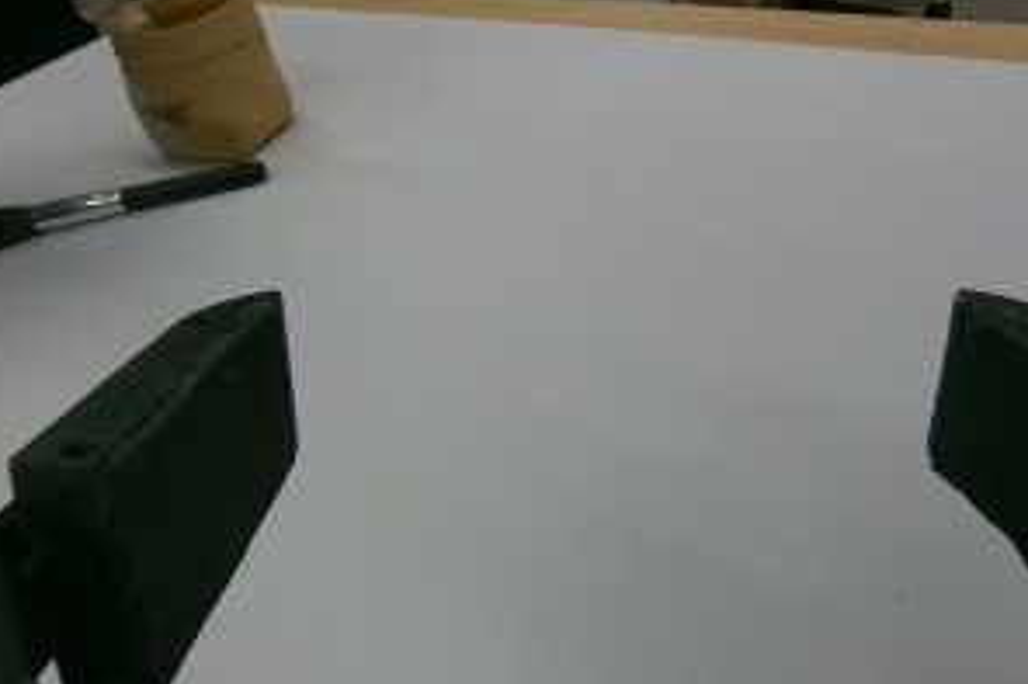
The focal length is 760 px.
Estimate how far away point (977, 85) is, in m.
0.361
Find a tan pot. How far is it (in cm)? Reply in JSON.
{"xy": [206, 81], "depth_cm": 38.4}
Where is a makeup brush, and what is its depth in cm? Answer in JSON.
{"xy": [5, 227], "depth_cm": 37.4}
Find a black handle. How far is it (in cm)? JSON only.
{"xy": [241, 175], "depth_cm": 38.6}
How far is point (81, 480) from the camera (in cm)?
5.9
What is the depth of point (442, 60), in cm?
47.9
